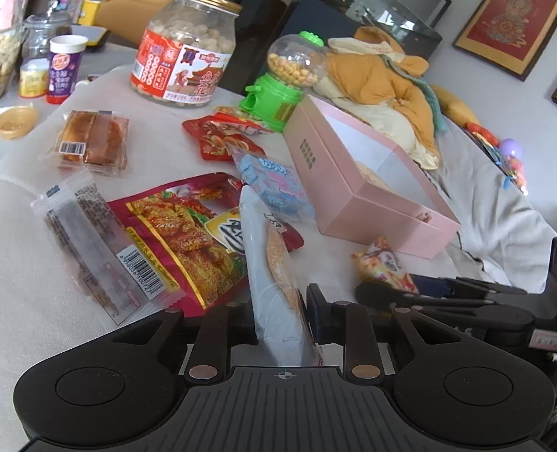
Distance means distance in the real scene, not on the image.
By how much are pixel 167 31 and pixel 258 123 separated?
155 millimetres

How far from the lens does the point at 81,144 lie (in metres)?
0.151

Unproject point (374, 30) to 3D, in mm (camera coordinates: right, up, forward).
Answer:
(551, 1141, 1243)

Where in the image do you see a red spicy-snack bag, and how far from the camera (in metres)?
(180,233), 0.162 metres

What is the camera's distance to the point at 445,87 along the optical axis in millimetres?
1348

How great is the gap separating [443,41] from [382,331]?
7.201 feet

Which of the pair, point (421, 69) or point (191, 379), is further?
point (421, 69)

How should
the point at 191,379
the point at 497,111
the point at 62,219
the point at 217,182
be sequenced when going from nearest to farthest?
1. the point at 191,379
2. the point at 62,219
3. the point at 217,182
4. the point at 497,111

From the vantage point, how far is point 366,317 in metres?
0.087

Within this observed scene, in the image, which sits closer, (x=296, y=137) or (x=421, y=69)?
(x=296, y=137)

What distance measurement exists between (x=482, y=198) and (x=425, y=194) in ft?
2.489

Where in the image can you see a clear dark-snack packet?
(91,240)

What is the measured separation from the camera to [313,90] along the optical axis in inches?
46.11

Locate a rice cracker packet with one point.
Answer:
(274, 273)

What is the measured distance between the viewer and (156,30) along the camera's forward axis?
228 millimetres

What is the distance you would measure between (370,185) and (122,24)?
164.6 cm

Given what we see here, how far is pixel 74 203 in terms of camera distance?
13.2 cm

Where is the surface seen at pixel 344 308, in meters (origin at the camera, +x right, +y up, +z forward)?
(0.024, -0.031, 0.097)

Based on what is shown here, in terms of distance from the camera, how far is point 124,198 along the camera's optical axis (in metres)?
0.165

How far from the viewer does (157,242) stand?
152 millimetres
